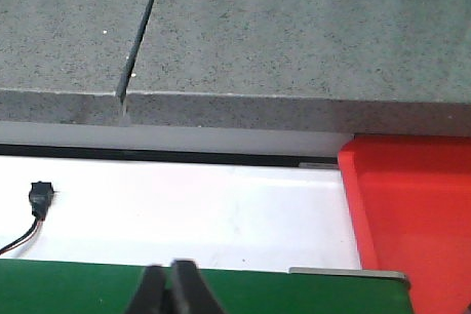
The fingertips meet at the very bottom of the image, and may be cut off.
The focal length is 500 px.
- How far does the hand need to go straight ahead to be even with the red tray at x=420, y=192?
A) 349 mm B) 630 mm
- A)
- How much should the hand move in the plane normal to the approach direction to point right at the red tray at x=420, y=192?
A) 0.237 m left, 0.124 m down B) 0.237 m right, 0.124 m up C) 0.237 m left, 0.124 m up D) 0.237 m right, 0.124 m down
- D)
